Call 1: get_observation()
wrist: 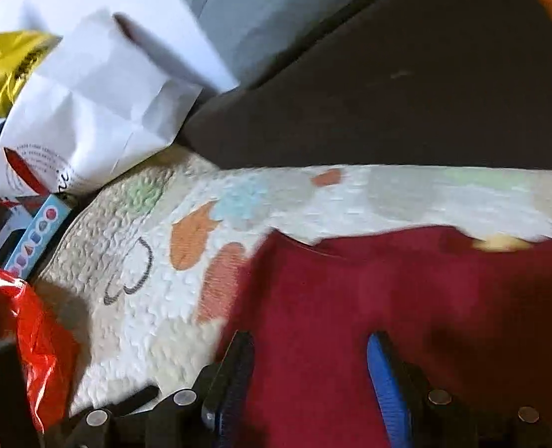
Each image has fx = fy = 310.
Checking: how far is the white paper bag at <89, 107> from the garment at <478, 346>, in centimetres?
The straight-line distance between the white paper bag at <89, 107> and the garment at <478, 346> is 59.8 cm.
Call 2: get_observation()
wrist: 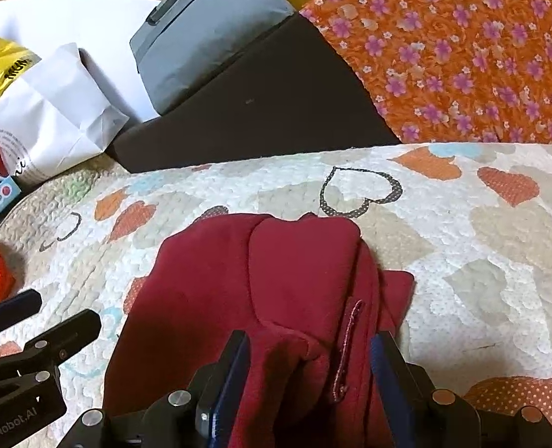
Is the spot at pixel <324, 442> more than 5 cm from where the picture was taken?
Yes
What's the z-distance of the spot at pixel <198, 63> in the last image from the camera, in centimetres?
Along the camera's viewing axis, the spot at pixel <198, 63> in the last image is 51.4 cm out.
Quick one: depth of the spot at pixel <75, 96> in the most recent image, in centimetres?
The z-distance from the camera to the spot at pixel <75, 96> in the most recent image is 58.3 cm.
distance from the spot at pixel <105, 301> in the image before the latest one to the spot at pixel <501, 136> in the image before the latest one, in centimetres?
The 3D distance between the spot at pixel <105, 301> in the image before the latest one and the spot at pixel <501, 136> in the image before the latest one comes to 55.3 cm.
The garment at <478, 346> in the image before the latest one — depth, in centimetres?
Relative to the camera, the garment at <478, 346> in the image before the latest one sits at a depth of 14.3 cm.
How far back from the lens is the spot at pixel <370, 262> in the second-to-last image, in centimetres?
The spot at pixel <370, 262> in the second-to-last image sits 22.9 cm from the camera.
